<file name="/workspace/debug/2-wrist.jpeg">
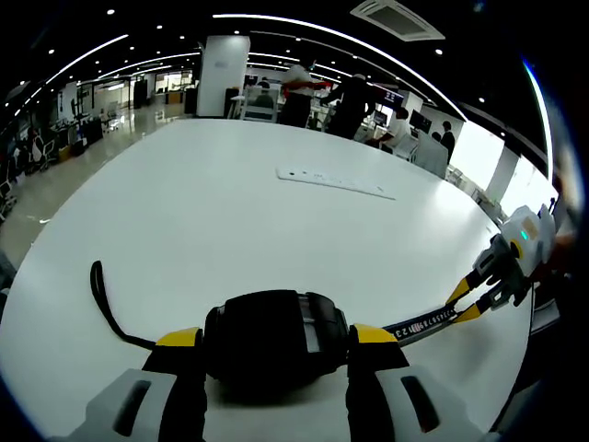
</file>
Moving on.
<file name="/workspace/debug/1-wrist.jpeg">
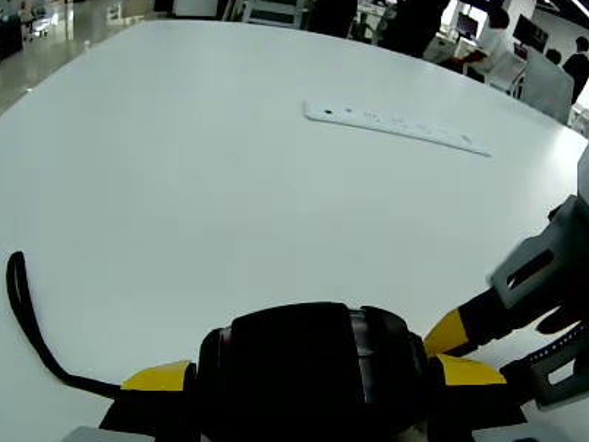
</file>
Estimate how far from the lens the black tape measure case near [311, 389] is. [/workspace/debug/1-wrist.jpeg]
7.4 cm
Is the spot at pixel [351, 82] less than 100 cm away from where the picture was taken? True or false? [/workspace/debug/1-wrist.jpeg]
true
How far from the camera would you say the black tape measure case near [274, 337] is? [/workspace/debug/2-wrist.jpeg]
7.2 cm
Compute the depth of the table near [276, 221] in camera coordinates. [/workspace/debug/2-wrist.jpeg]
26.6 cm
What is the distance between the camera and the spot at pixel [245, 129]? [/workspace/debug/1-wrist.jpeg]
30.9 cm
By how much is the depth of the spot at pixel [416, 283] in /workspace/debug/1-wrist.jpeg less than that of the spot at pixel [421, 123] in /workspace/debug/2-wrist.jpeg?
259.9 cm
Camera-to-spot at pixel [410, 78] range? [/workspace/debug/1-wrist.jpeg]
59.8 cm
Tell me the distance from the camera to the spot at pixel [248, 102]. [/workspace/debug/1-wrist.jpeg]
35.5 cm
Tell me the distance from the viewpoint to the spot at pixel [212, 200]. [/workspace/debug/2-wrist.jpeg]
27.4 cm
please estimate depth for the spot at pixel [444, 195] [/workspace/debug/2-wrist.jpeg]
66.4 cm
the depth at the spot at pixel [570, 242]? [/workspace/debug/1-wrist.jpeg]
10.8 cm
